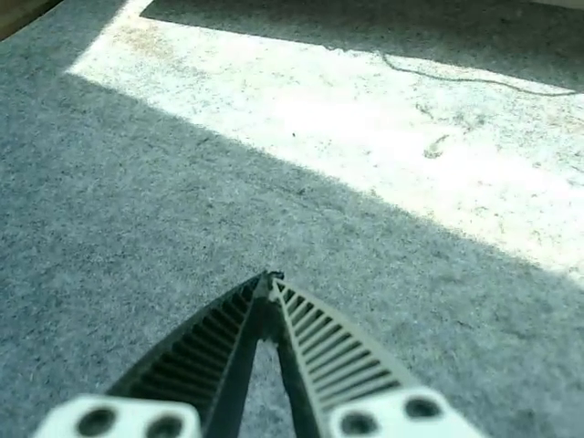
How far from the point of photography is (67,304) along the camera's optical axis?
234mm

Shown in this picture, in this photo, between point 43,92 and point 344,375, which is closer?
point 344,375

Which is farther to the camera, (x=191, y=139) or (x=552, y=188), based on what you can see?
(x=191, y=139)

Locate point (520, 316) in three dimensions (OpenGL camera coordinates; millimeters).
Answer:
(117, -50, -212)

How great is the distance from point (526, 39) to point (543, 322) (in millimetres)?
256

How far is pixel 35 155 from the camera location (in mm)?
305

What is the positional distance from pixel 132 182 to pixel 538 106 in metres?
0.296

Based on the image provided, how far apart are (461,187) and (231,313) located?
0.199 m

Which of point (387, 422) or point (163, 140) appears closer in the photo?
point (387, 422)

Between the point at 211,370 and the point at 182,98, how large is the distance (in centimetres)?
28.5

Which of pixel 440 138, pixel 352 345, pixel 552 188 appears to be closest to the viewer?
pixel 352 345

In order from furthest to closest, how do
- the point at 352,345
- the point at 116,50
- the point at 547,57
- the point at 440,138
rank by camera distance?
the point at 116,50
the point at 547,57
the point at 440,138
the point at 352,345

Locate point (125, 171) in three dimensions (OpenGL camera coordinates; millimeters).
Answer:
(-117, 34, -290)

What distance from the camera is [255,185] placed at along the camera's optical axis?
0.275 m

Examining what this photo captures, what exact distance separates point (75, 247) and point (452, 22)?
356 millimetres

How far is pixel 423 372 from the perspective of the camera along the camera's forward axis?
7.86 inches

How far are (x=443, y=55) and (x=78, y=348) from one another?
33.7cm

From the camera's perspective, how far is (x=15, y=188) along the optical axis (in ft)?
0.944

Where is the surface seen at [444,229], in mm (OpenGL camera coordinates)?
(91, -6, -245)

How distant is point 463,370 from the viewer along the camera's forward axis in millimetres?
199

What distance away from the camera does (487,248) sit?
0.773 ft

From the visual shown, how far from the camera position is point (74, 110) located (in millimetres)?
332

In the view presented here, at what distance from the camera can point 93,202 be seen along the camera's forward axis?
27.6 centimetres
